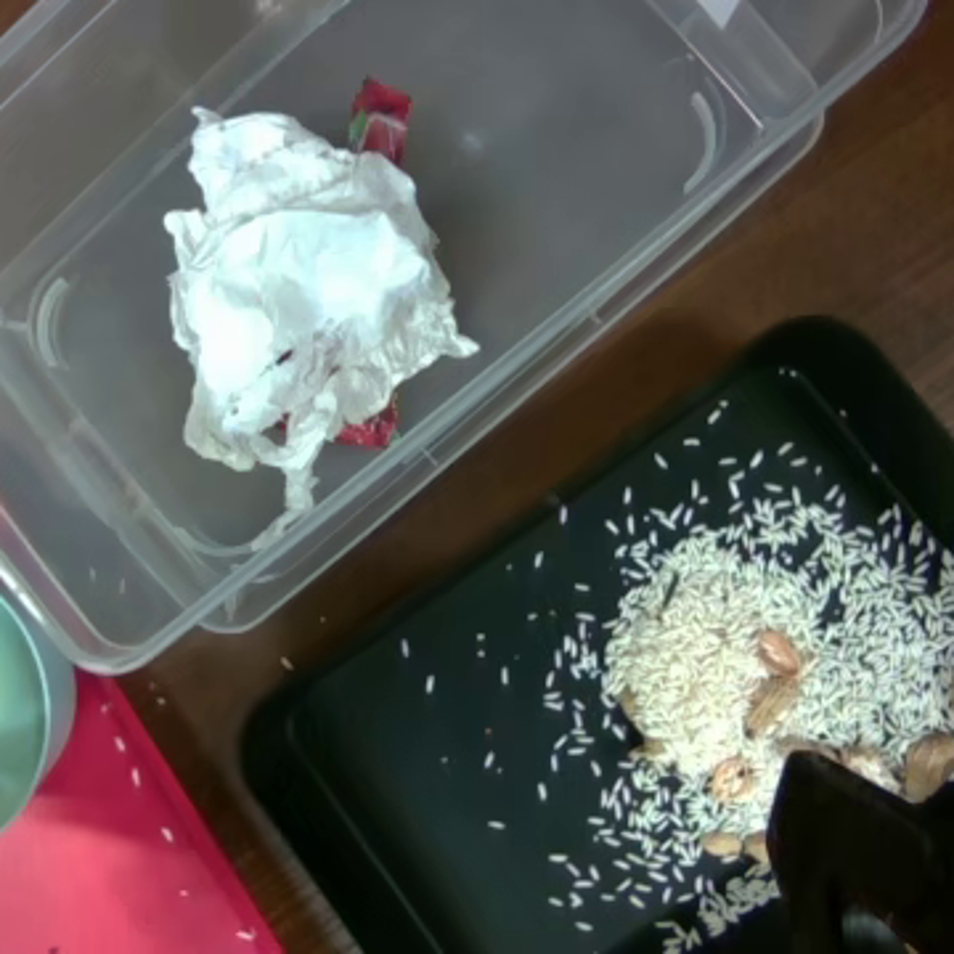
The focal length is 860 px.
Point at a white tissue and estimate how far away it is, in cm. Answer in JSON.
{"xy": [308, 282], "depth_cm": 31.2}
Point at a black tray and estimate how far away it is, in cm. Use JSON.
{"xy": [380, 793], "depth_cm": 34.9}
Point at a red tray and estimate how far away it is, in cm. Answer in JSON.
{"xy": [104, 875], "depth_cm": 36.4}
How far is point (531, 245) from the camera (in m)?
0.347
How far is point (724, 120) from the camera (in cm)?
33.6
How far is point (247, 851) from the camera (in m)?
0.357
